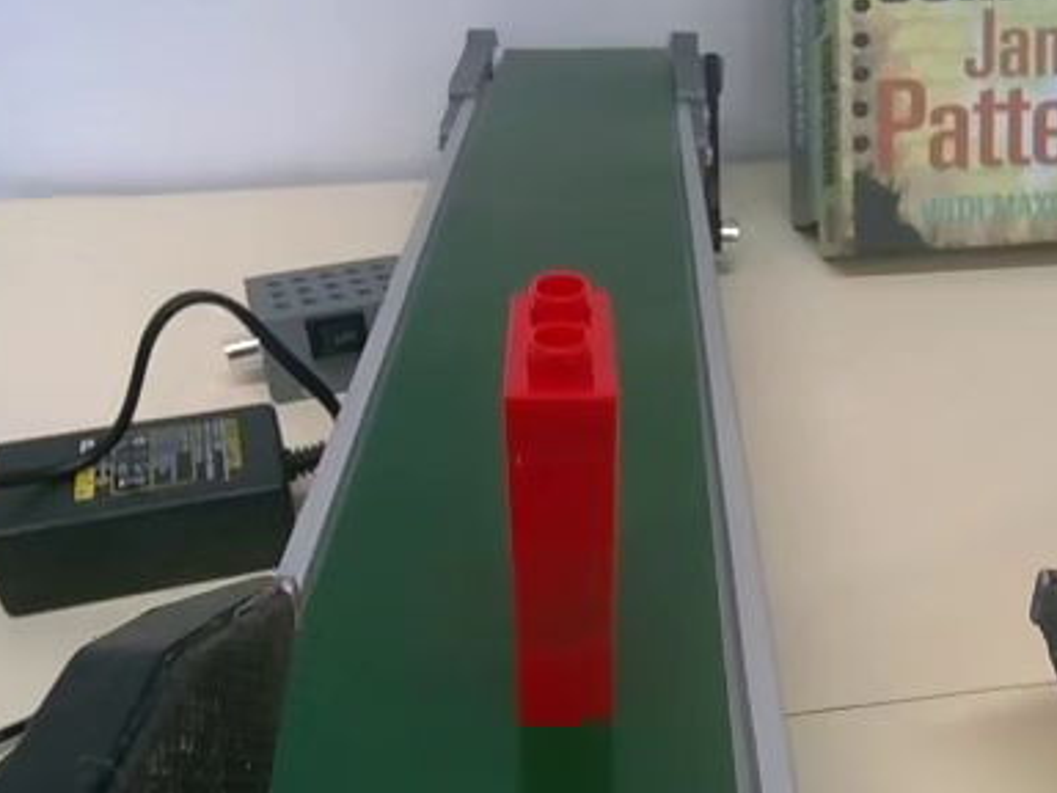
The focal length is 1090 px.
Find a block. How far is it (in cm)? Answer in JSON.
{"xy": [560, 397], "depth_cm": 15.2}
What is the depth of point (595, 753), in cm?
18.4
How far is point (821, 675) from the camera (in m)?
0.297
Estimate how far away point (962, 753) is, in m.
0.273
